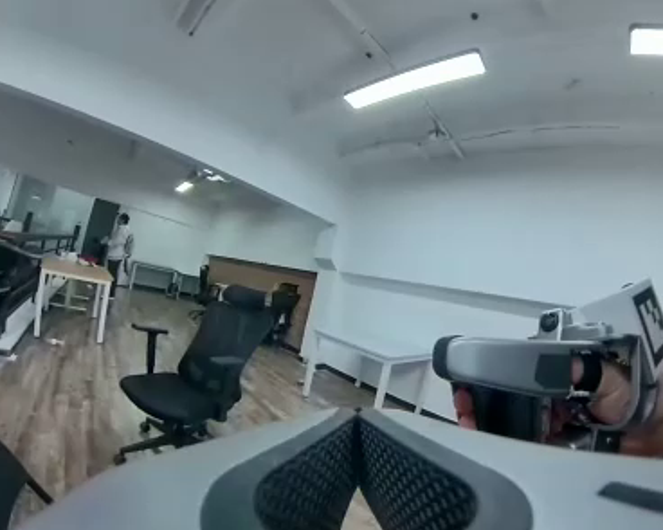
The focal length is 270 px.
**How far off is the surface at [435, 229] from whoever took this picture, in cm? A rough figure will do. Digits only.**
300

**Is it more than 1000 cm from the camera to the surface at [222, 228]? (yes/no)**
no

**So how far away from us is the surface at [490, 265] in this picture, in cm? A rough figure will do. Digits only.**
248

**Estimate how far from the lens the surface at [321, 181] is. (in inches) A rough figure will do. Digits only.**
145

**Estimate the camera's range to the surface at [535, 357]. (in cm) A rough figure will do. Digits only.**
12

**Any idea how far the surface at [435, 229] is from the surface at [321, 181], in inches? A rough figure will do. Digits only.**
66

